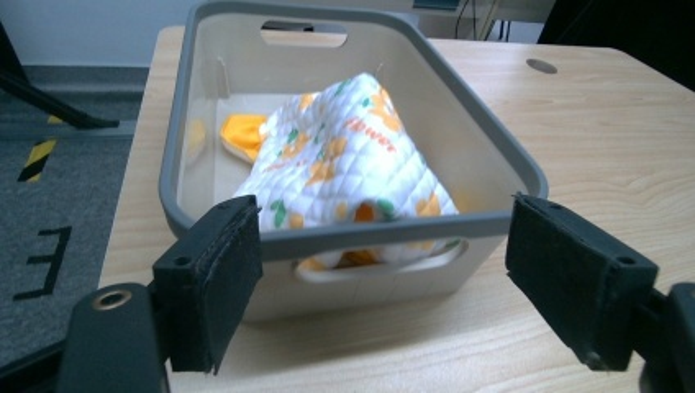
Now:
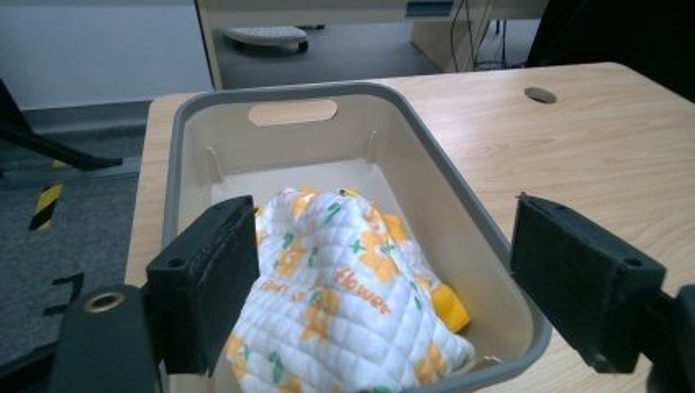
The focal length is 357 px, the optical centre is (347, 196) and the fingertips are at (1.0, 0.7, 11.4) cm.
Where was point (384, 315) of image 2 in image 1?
[390, 152]
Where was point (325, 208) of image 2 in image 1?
[334, 88]
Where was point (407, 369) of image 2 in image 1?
[410, 200]
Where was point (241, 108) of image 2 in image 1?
[254, 21]
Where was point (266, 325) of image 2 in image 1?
[270, 183]
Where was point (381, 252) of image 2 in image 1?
[389, 112]
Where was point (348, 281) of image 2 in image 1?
[356, 125]
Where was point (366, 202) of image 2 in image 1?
[375, 80]
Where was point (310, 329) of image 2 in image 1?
[315, 178]
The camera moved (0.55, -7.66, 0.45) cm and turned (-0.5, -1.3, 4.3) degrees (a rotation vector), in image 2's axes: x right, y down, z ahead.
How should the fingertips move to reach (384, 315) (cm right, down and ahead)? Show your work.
Match in image 1: (390, 152)
Lens distortion: small
Without the rotation = (390, 152) rotated by (0.5, 1.3, -4.3) degrees = (395, 145)
Disparity in y = 145 - 315 = -170 px
Pixels from centre = 145 - 196 = -51 px
Depth = (focal length * move down - pixels from centre * move ahead) / disparity = (357 * (-7.66) - (-51) * 0.45) / (-170) = (-2734.62 - (-22.95)) / (-170) = -2711.67 / (-170) = 16.0 cm
Right of the camera = (x - centre x) * depth / focal length = (384 - 347) * 16.0 / 357 = 1.7 cm
Down from the camera = (y - centre y) * depth / focal length = (315 - 196) * 16.0 / 357 = 5.3 cm
Offset = (right, down, depth) - fingertips = (1.7, 5.3, 16.0) - (1.0, 0.7, 11.4) = (0.7, 4.6, 4.6) cm
Between the fingers? no
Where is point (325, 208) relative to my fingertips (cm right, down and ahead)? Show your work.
Match in image 1: (334, 88)
Lens distortion: small
Without the rotation = (334, 88) rotated by (0.5, 1.3, -4.3) degrees = (334, 86)
Disparity in y = 86 - 208 = -122 px
Pixels from centre = 86 - 196 = -110 px
Depth = (focal length * move down - pixels from centre * move ahead) / disparity = (357 * (-7.66) - (-110) * 0.45) / (-122) = (-2734.62 - (-49.5)) / (-122) = -2685.12 / (-122) = 22.0 cm
Right of the camera = (x - centre x) * depth / focal length = (325 - 347) * 22.0 / 357 = -1.4 cm
Down from the camera = (y - centre y) * depth / focal length = (208 - 196) * 22.0 / 357 = 0.7 cm
Offset = (right, down, depth) - fingertips = (-1.4, 0.7, 22.0) - (1.0, 0.7, 11.4) = (-2.4, 0.0, 10.6) cm
Between the fingers? no
